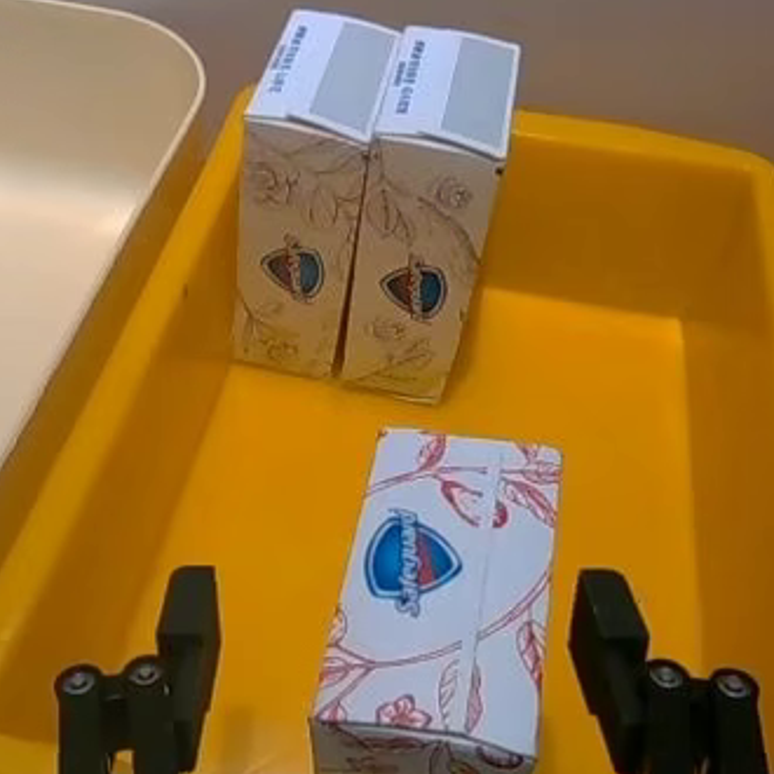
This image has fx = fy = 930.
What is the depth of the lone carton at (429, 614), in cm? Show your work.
True size ≈ 3.4 cm
Opposite edges: (338, 606), (546, 625)
Size in the image = √((546 - 338)² + (625 - 606)²) = 209 px
Depth = focal length · true size / size in the image = 930 · 3.4 / 209 = 15.1 cm
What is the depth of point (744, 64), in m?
0.291
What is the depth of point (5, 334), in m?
0.325
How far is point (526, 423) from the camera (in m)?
0.310
